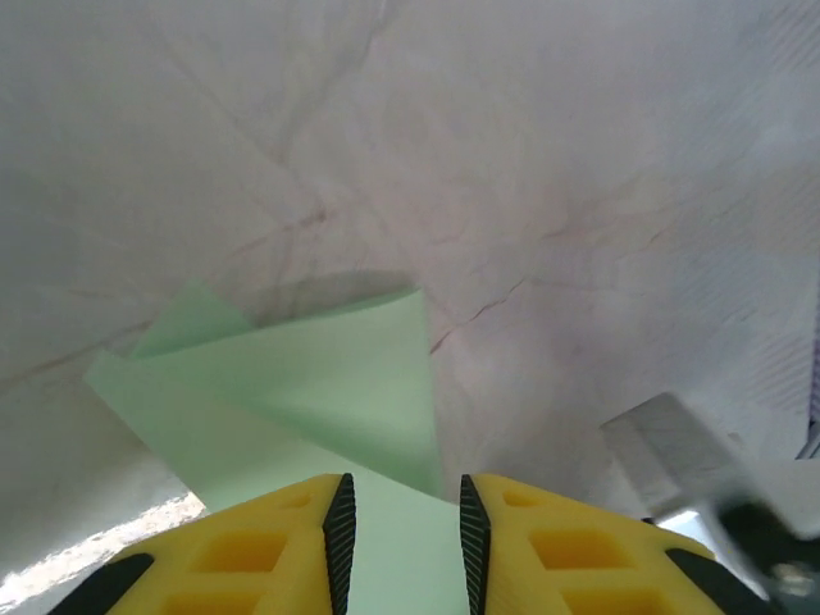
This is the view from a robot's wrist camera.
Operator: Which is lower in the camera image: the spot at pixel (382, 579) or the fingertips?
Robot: The spot at pixel (382, 579)
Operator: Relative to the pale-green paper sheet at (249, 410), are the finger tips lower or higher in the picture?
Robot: Lower
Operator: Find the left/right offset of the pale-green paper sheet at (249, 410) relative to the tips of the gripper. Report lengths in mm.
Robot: Left by 37 mm
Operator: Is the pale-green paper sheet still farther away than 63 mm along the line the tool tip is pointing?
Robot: Nope
